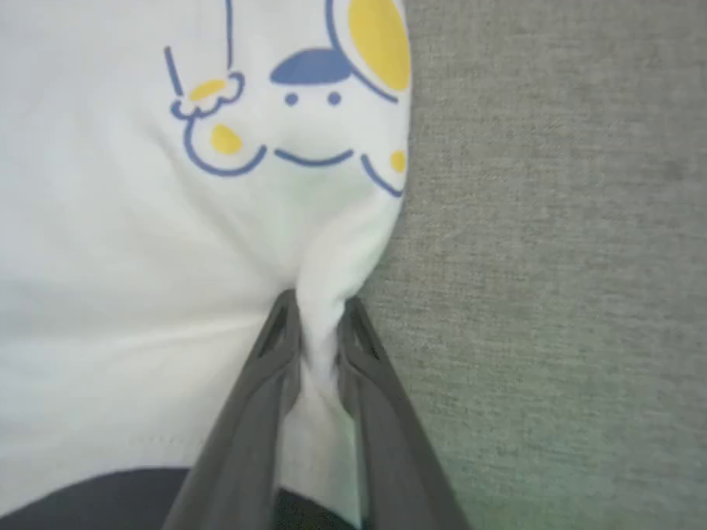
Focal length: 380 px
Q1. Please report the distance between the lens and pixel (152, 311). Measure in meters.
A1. around 0.094 metres

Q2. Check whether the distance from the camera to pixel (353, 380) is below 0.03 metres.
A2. no

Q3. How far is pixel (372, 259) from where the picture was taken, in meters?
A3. around 0.089 metres

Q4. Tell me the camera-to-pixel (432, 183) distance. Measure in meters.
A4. around 0.097 metres

